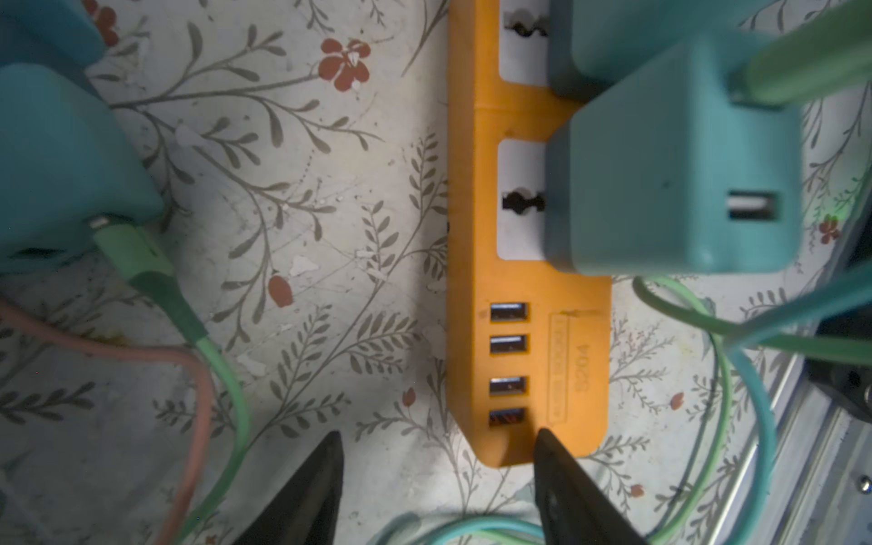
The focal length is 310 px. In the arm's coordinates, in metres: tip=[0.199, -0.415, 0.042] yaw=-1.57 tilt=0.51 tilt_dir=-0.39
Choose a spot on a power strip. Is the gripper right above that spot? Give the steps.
Power strip: pixel (528, 314)
Spot straight below the gripper: (422, 409)
Gap right in the image ≈ 0.028 m
Gap up in the image ≈ 0.038 m
Image right, in the arm's axes = (cos(yaw), sin(yaw)) = (cos(-1.57), sin(-1.57)) = (0.001, -1.000)
Image up, in the arm's axes = (-sin(yaw), cos(yaw)) = (1.000, 0.001)
Move = gap right * image right + gap up * image up = 0.028 * (0.001, -1.000) + 0.038 * (1.000, 0.001) = (0.038, -0.028) m
Target = tip + move = (0.199, -0.415) + (0.038, -0.028) = (0.237, -0.443) m
Distance to move = sqrt(0.038^2 + (-0.028)^2) = 0.047 m
Lined up (within 0.02 m)? 0.047 >= 0.02, so no
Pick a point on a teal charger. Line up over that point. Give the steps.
Teal charger: pixel (673, 169)
Spot straight below the gripper: (422, 409)
Gap right in the image ≈ 0.034 m
Gap up in the image ≈ 0.068 m
Image right, in the arm's axes = (cos(yaw), sin(yaw)) = (cos(-1.57), sin(-1.57)) = (0.001, -1.000)
Image up, in the arm's axes = (-sin(yaw), cos(yaw)) = (1.000, 0.001)
Move = gap right * image right + gap up * image up = 0.034 * (0.001, -1.000) + 0.068 * (1.000, 0.001) = (0.068, -0.034) m
Target = tip + move = (0.199, -0.415) + (0.068, -0.034) = (0.267, -0.449) m
Distance to move = sqrt(0.068^2 + (-0.034)^2) = 0.076 m
Lined up to begin with (within 0.02 m)? 0.076 >= 0.02, so no
